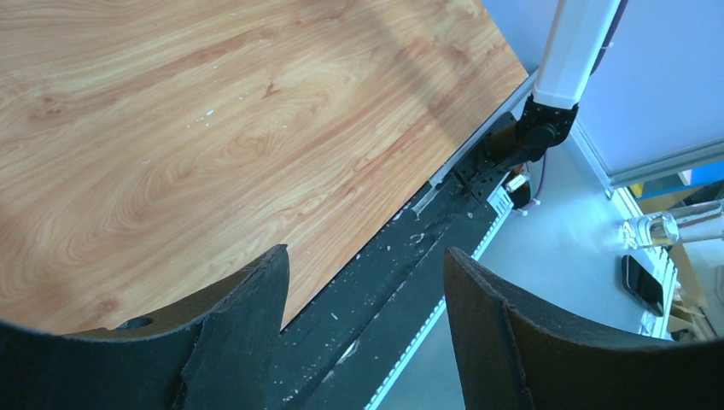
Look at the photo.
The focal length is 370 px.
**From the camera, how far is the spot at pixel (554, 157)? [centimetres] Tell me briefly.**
69.7 centimetres from the camera.

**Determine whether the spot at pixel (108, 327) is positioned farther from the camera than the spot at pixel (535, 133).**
No

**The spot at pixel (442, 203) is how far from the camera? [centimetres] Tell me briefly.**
Somewhere near 50.8 centimetres.

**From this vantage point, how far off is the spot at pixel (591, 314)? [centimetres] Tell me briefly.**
It's 63.6 centimetres away.

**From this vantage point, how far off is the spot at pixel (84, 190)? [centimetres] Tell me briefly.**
About 29.9 centimetres.

